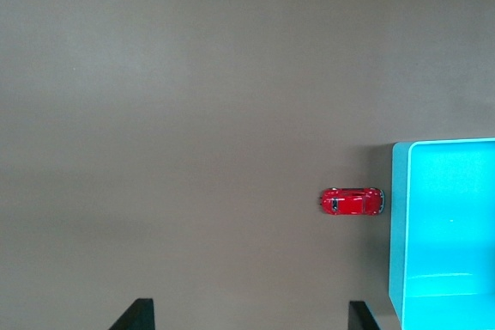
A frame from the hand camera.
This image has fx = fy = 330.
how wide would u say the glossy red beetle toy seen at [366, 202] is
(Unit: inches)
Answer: Approximately 1.8 inches
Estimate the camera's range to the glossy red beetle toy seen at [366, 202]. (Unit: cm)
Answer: Approximately 57.7 centimetres
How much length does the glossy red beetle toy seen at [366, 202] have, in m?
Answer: Approximately 0.110 metres
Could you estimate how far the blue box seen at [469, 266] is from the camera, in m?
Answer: Approximately 0.629 metres
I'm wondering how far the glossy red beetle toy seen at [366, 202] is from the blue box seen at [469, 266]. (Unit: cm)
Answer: Approximately 25.2 centimetres
